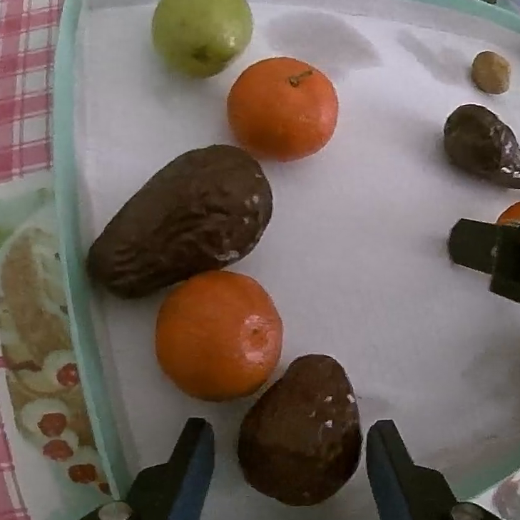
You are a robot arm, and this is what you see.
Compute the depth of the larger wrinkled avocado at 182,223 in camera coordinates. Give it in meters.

About 0.110 m.

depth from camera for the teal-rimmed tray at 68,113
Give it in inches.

About 4.4 in.

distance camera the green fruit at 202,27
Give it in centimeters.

About 12.3 cm.

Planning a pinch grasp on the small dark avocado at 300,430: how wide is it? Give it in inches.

About 1.6 in.

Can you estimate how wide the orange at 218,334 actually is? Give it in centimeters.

About 3.4 cm.

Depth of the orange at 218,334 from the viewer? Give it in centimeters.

About 10.7 cm.

